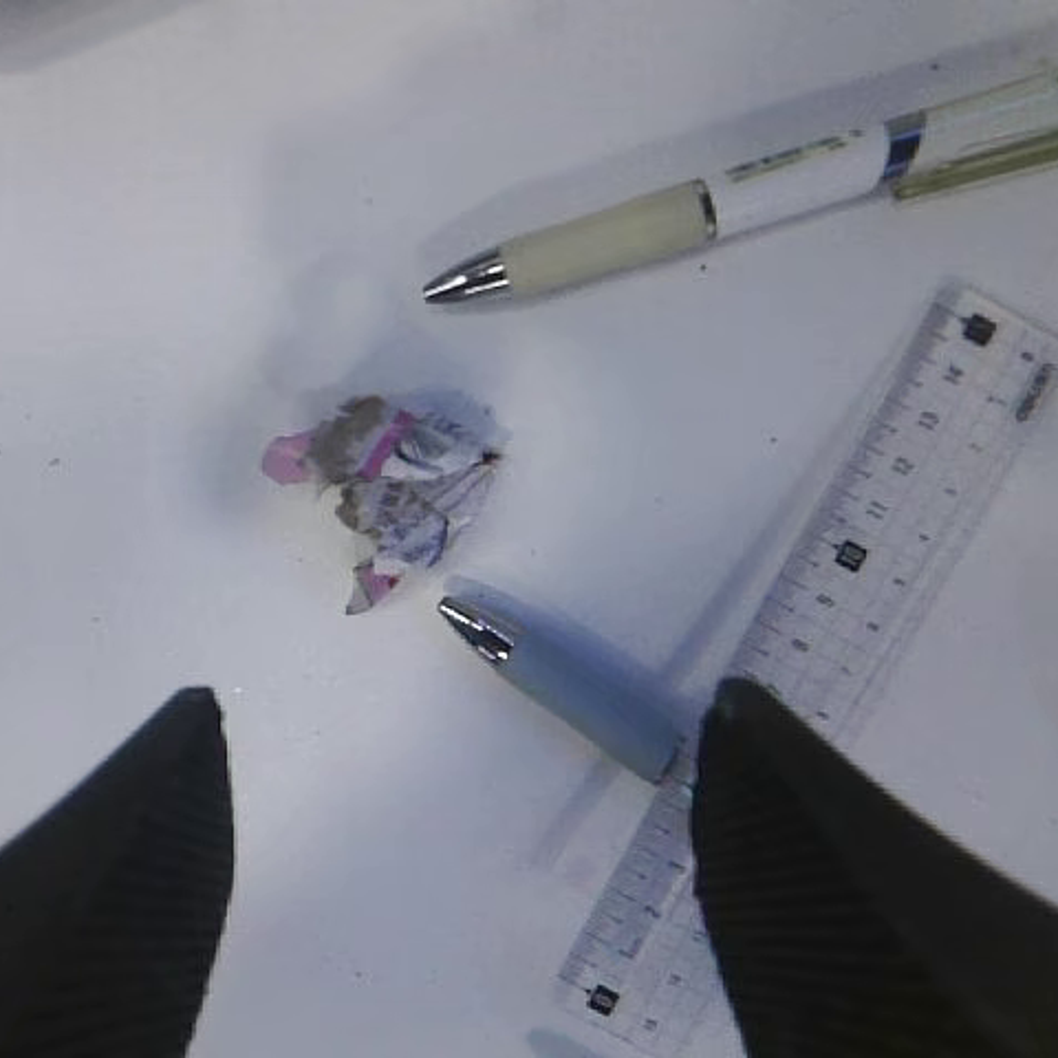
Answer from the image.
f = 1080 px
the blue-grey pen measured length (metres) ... 0.054
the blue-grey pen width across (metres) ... 0.013
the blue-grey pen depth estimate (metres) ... 0.214
